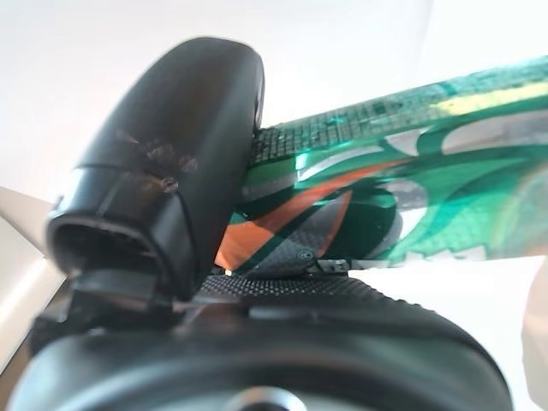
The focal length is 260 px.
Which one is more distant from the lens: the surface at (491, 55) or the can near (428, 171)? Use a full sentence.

Checking the surface at (491, 55) against the can near (428, 171), the farther from the camera turns out to be the surface at (491, 55).

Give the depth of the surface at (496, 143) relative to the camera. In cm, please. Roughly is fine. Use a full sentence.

The z-distance from the camera to the surface at (496, 143) is 7 cm.

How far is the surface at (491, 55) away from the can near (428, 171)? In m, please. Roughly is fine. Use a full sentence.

The direct distance between the surface at (491, 55) and the can near (428, 171) works out to 0.18 m.

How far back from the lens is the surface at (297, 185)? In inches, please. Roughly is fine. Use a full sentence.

The depth of the surface at (297, 185) is 3 in.

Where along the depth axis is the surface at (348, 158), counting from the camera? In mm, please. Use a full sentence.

The estimated depth of the surface at (348, 158) from the camera is 72 mm.

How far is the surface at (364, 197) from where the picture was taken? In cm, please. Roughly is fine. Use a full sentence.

The surface at (364, 197) appears at a camera distance of 8 cm.

